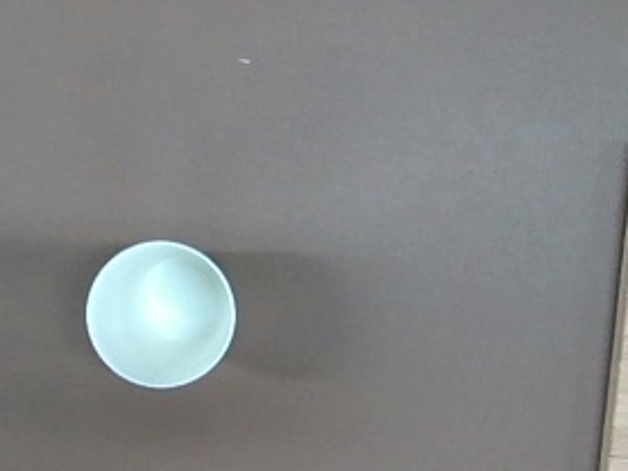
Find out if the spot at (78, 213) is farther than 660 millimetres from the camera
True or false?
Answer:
false
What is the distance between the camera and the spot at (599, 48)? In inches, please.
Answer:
The depth is 20.3 inches.
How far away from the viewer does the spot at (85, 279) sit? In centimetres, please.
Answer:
Roughly 52.6 centimetres from the viewpoint.
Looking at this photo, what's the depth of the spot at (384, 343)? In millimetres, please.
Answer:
522 millimetres.
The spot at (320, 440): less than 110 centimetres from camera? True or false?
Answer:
true
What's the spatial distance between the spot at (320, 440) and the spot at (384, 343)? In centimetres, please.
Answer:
It comes to 7.1 centimetres.
